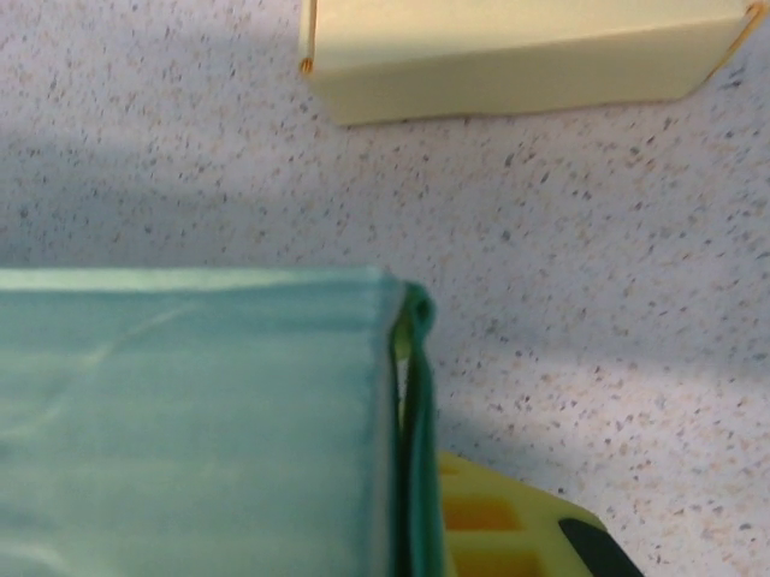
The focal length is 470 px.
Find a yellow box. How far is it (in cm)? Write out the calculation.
Pixel: (516, 54)
Opposite edges: (298, 63), (723, 63)
Size in pixels = 723 - 298 = 425 px
Physical size ≈ 15.0 cm
Distance from the camera = focal length · physical size / size in pixels = 470 · 15.0 / 425 = 16.6 cm
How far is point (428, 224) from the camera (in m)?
0.199
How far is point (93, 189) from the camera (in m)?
0.244
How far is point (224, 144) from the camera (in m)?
0.228
